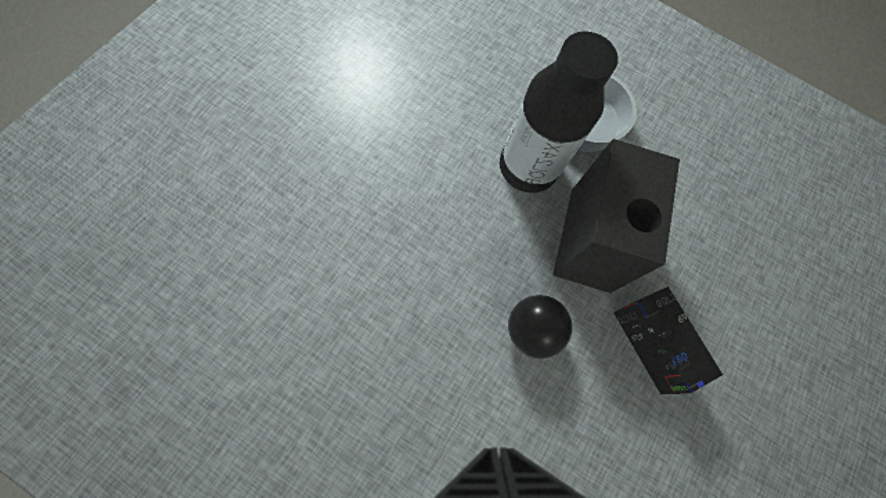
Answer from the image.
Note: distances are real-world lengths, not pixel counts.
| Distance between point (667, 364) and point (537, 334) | 8 centimetres |
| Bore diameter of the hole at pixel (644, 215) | 2 centimetres |
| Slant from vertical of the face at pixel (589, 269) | 0° |
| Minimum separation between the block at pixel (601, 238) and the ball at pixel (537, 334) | 2 centimetres |
